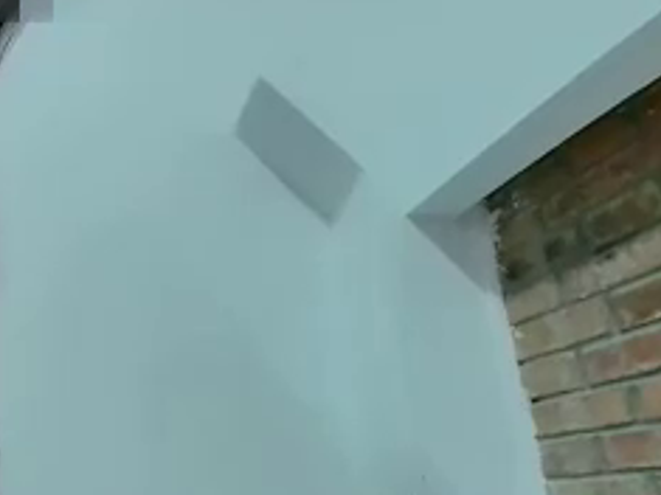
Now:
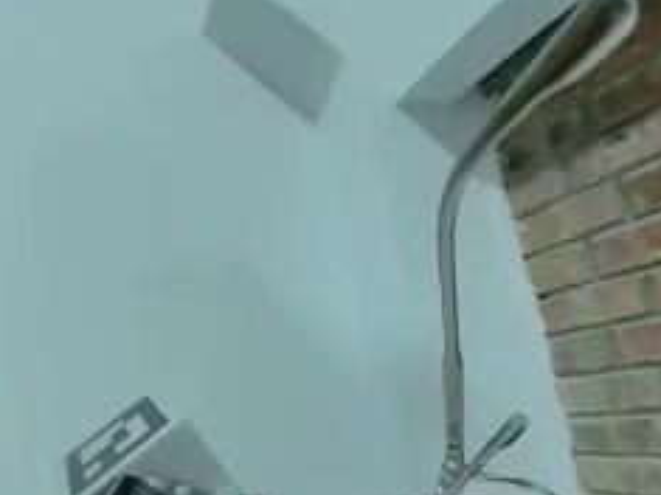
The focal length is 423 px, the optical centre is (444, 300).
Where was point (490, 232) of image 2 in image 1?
[488, 338]
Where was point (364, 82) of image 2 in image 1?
[379, 195]
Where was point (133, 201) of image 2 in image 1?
[158, 285]
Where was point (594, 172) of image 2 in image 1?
[585, 288]
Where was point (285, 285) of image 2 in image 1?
[292, 378]
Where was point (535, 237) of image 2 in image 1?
[530, 344]
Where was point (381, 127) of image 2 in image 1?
[392, 237]
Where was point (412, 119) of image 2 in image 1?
[421, 230]
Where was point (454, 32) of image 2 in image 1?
[462, 158]
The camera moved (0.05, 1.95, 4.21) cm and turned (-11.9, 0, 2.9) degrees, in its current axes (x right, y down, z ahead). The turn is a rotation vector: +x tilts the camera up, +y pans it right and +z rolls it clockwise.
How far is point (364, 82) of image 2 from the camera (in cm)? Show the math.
In image 1: (379, 195)
Lens distortion: too large to triangulate
Estimated depth: about 56.3 cm
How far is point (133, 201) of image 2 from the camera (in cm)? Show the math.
In image 1: (158, 285)
Lens distortion: too large to triangulate
Estimated depth: about 47.6 cm
